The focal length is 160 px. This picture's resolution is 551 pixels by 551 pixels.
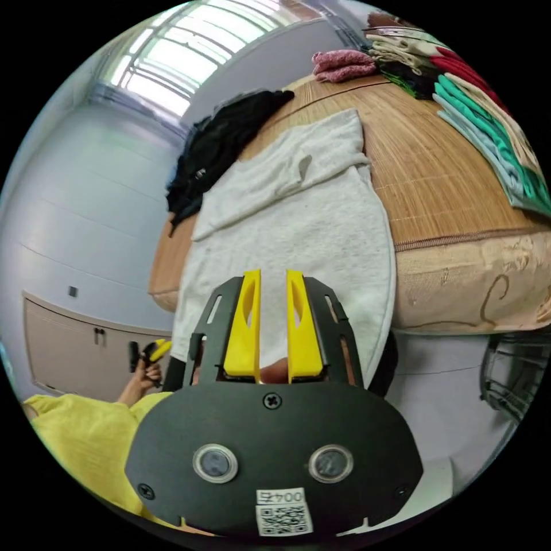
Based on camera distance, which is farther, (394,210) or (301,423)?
(394,210)

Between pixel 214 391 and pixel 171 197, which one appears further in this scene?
pixel 171 197

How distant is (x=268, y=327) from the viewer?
289 millimetres

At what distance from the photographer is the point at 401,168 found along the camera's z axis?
0.186 metres

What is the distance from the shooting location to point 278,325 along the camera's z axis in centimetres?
27.5

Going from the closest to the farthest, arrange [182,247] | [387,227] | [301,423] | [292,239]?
1. [301,423]
2. [387,227]
3. [292,239]
4. [182,247]

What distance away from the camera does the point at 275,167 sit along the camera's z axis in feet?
1.204

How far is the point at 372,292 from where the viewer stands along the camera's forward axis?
0.557ft

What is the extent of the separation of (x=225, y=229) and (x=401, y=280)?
18.47 inches

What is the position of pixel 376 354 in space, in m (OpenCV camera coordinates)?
(0.109, 0.080, 0.143)

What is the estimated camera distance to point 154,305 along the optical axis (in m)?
1.692

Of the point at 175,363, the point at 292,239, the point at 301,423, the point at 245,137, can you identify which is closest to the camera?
the point at 301,423

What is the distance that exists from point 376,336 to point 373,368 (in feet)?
0.119

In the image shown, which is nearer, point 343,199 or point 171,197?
point 343,199

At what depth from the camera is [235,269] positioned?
37.5 cm

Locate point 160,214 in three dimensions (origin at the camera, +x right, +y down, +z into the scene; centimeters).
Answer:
(-160.7, -90.5, 175.8)

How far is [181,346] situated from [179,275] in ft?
1.262

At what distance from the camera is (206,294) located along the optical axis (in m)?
0.450

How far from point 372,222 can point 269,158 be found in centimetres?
44.2

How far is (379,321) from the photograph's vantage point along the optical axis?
153mm

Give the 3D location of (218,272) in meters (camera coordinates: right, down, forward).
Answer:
(-0.159, -0.023, 0.424)

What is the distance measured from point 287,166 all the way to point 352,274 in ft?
1.034
